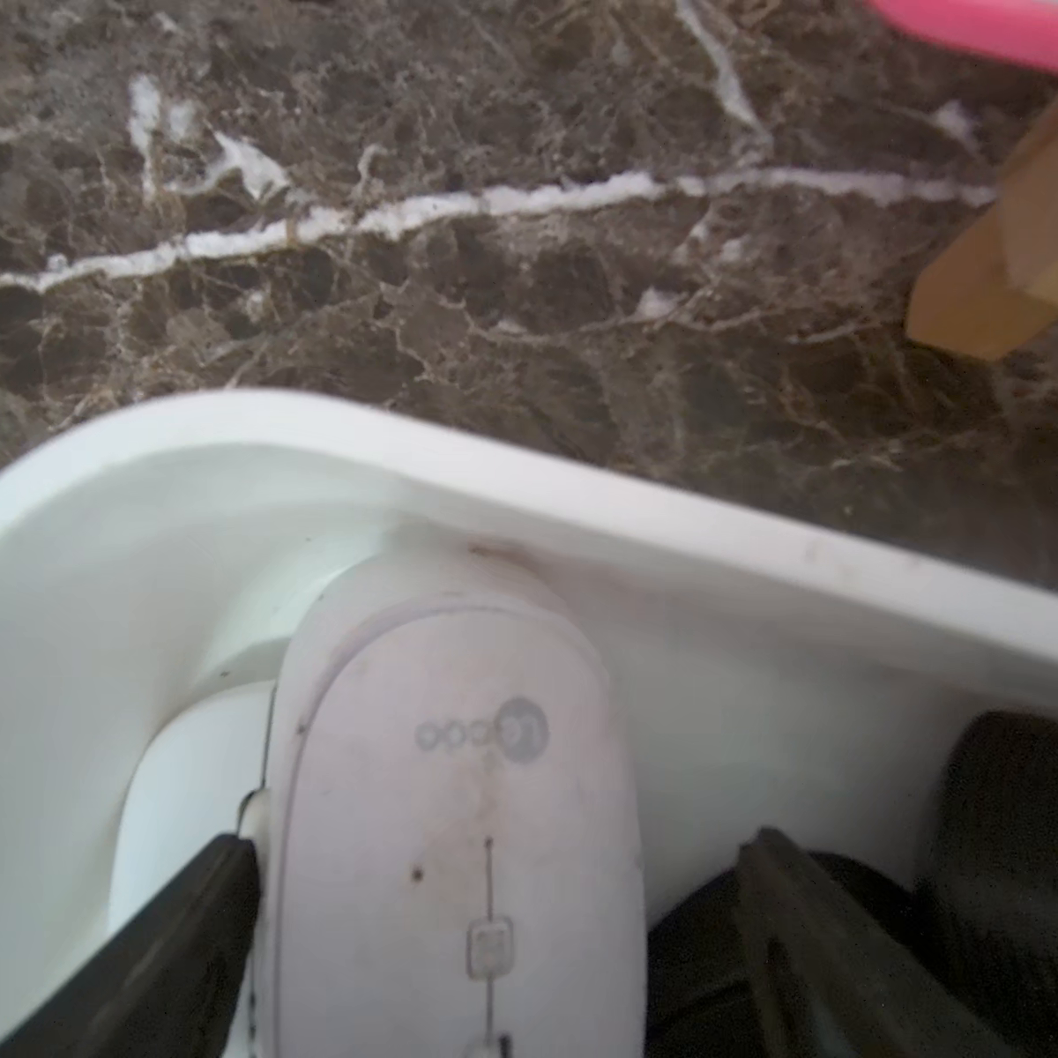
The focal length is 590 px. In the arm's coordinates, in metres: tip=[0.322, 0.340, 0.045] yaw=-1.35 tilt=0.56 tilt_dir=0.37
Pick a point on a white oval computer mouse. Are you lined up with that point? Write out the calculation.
White oval computer mouse: at (454, 778)
Spot straight below the gripper: (491, 869)
Offset right in the picture ≈ -0.003 m
Offset up in the picture ≈ 0.018 m
Picture right, in the arm's axes = (cos(yaw), sin(yaw)) = (cos(-1.35), sin(-1.35)) = (0.219, -0.976)
Picture up, in the arm's axes = (-sin(yaw), cos(yaw)) = (0.976, 0.219)
Move = offset right × picture right + offset up × picture up = -0.003 × (0.219, -0.976) + 0.018 × (0.976, 0.219) = (0.017, 0.007) m
Goal = tip + move = (0.322, 0.340) + (0.017, 0.007) = (0.339, 0.347) m
Length of the move = √(0.017² + 0.007²) = 0.018 m
Lined up (within 0.02 m)? 0.018 < 0.02, so yes
